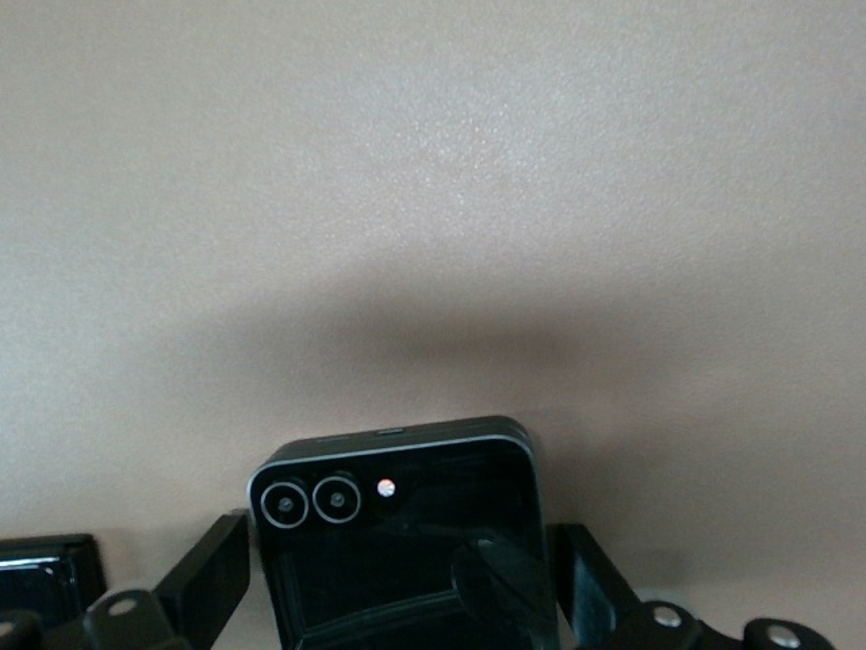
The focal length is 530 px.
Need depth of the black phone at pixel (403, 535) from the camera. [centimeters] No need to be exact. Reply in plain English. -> The distance from the camera to the black phone at pixel (403, 535) comes out to 13 centimeters.
